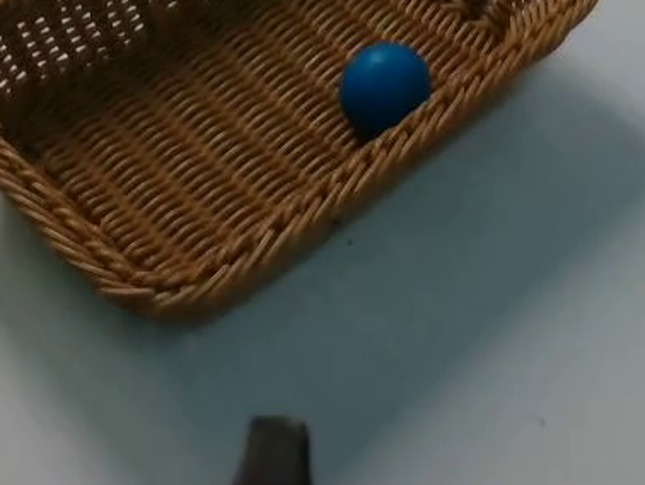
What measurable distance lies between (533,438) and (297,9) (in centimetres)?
25.7

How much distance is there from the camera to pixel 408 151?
0.438 m

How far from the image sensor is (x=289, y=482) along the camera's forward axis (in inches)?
3.92

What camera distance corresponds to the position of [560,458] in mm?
436

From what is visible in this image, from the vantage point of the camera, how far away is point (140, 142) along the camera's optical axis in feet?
1.634

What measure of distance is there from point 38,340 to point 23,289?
2.8cm

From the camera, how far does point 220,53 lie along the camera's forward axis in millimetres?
536

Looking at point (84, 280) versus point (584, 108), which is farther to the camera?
point (584, 108)

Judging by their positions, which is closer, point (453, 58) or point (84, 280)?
point (84, 280)

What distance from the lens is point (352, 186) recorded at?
0.422m

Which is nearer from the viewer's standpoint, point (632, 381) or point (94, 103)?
point (632, 381)

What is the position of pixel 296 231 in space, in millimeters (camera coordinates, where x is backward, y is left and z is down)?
(-407, 10, -4)

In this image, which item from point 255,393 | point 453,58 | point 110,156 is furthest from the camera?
point 453,58

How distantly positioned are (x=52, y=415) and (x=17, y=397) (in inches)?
0.68

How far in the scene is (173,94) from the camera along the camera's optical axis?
517mm

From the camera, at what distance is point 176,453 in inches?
16.59

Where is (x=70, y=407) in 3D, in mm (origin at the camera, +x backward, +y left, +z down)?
(-428, 105, 69)

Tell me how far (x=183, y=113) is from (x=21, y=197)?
4.96 inches

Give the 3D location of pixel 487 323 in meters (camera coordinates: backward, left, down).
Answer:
(-0.469, -0.072, 0.036)

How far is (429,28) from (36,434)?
29.3 cm

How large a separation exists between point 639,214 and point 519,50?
102mm

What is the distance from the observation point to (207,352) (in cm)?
44.8

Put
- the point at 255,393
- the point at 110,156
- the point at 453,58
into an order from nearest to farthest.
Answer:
the point at 255,393, the point at 110,156, the point at 453,58
